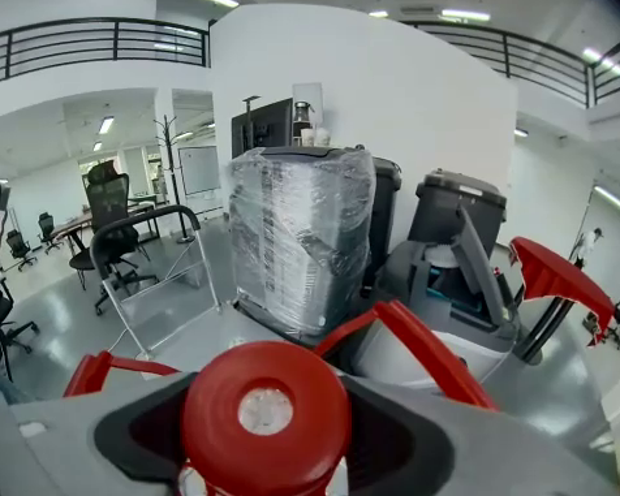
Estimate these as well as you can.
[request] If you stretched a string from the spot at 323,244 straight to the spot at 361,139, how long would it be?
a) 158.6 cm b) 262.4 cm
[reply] a)
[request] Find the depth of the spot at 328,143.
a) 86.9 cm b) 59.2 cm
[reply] a)
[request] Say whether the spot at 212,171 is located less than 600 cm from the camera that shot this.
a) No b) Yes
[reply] b)
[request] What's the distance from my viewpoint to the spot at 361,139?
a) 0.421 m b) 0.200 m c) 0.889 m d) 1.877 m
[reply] d)
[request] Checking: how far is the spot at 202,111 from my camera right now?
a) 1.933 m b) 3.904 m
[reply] b)
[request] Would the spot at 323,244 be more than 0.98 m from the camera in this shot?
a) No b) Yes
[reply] a)
